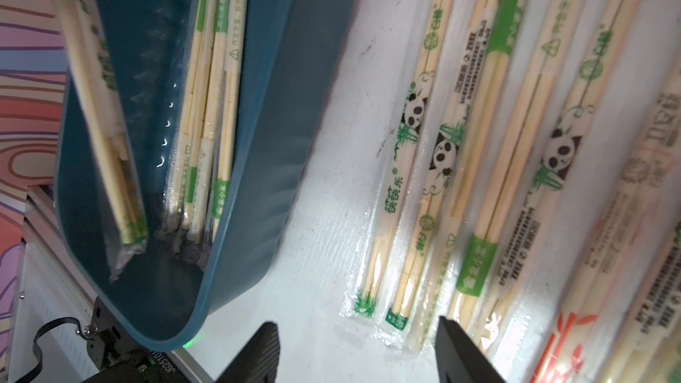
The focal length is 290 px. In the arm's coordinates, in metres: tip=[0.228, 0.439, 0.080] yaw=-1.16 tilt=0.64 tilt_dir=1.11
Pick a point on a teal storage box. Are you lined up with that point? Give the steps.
Teal storage box: pixel (162, 297)
Where the gripper would land if lowered straight down: (416, 277)
Error right in the image ≈ -0.152 m
Error up in the image ≈ -0.022 m
Image right, in the arm's axes = (cos(yaw), sin(yaw)) = (cos(-1.16), sin(-1.16)) = (0.399, -0.917)
Image up, in the arm's axes = (-sin(yaw), cos(yaw)) = (0.917, 0.399)
Move = error right × image right + error up × image up = -0.152 × (0.399, -0.917) + (-0.022) × (0.917, 0.399) = (-0.081, 0.131) m
New position = tip + move = (0.228, 0.439) + (-0.081, 0.131) = (0.147, 0.570) m
Distance to move = √((-0.081)² + 0.131²) = 0.154 m
Lined up (within 0.02 m)? 0.154 ≥ 0.02, so no
